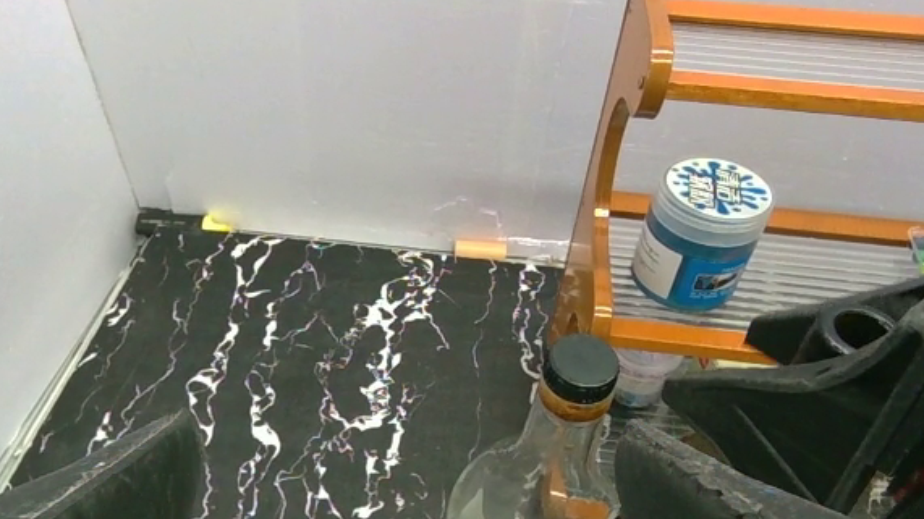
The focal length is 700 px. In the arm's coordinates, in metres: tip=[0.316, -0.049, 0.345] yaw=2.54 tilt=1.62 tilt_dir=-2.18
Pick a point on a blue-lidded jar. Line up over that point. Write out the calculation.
Blue-lidded jar: at (711, 206)
Where the gripper would land: below the image
Gap right in the image ≈ 0.170 m
Gap up in the image ≈ 0.228 m
Image right, in the arm's axes = (cos(yaw), sin(yaw)) = (cos(2.54), sin(2.54)) = (-0.824, 0.566)
Image up, in the arm's axes = (-sin(yaw), cos(yaw)) = (-0.566, -0.824)
Move = gap right * image right + gap up * image up = 0.170 * (-0.824, 0.566) + 0.228 * (-0.566, -0.824) = (-0.269, -0.092) m
New position = tip + move = (0.316, -0.049) + (-0.269, -0.092) = (0.047, -0.141) m
Distance to move = sqrt((-0.269)^2 + (-0.092)^2) = 0.284 m
Lined up already (within 0.02 m)? 0.284 >= 0.02, so no
